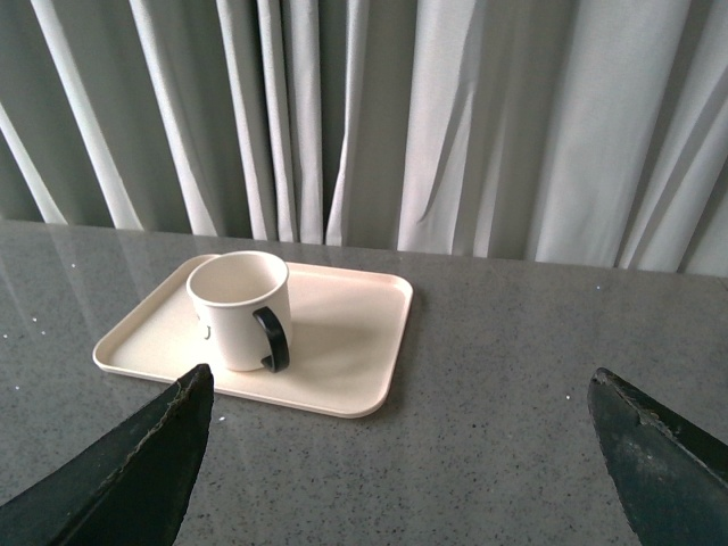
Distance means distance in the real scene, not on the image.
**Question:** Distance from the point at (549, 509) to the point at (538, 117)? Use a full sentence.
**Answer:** The straight-line distance between the point at (538, 117) and the point at (549, 509) is 41.9 cm.

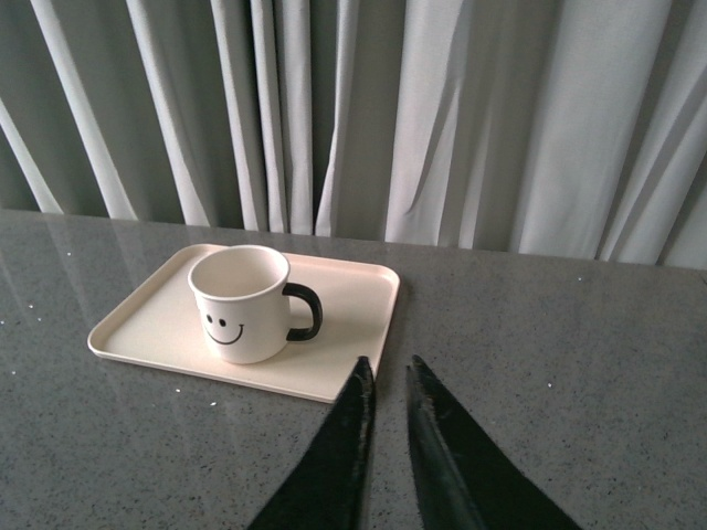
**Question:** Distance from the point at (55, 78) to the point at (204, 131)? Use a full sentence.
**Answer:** The straight-line distance between the point at (204, 131) and the point at (55, 78) is 23.2 cm.

